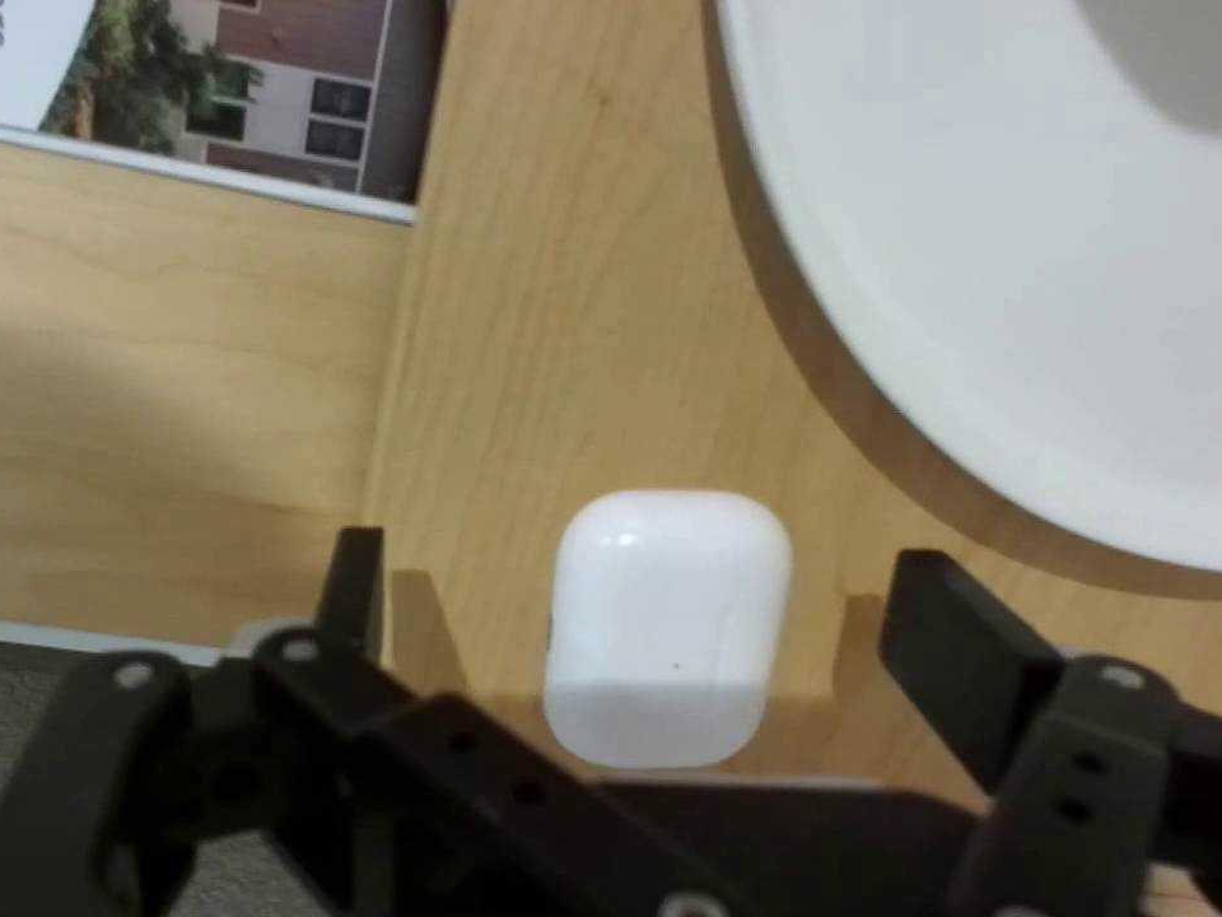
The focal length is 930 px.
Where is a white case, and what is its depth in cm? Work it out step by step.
Location: (670, 625)
Edges: (550, 618), (778, 641)
Span in pixels = √((778 − 550)² + (641 − 618)²) = 229 px
Real span ≈ 4.2 cm
Depth = focal length × real span ÷ span in pixels = 930 × 4.2 ÷ 229 = 17.1 cm
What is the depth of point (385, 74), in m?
0.18
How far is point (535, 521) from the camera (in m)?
0.18
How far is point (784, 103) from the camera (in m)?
0.14
